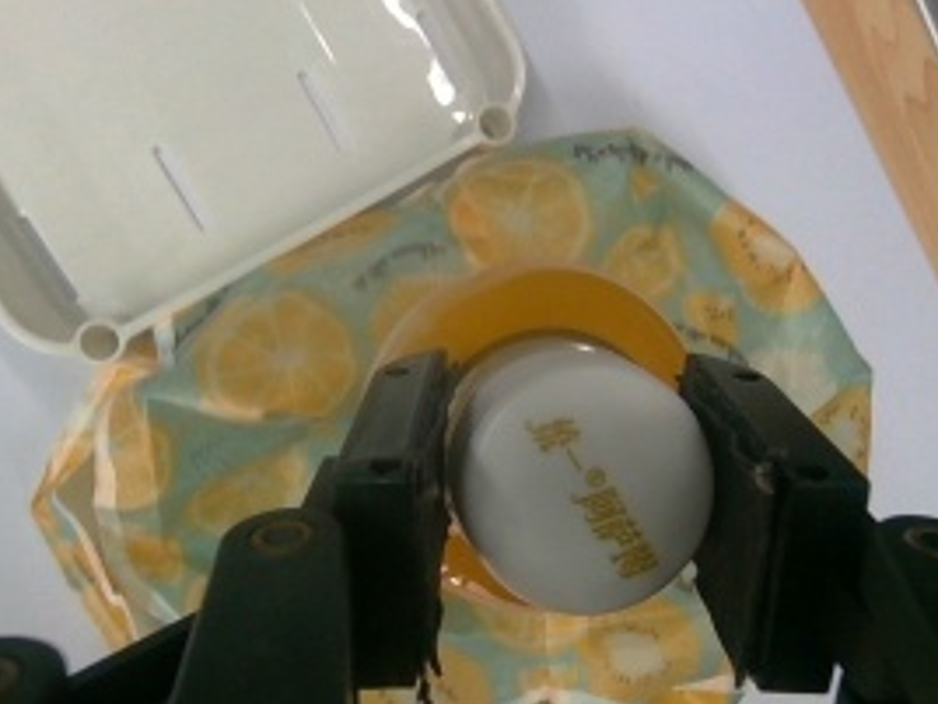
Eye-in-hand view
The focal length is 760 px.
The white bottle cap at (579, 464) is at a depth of 8.6cm.
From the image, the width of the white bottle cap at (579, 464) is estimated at 3.0cm.
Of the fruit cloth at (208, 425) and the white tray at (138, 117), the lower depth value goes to the fruit cloth.
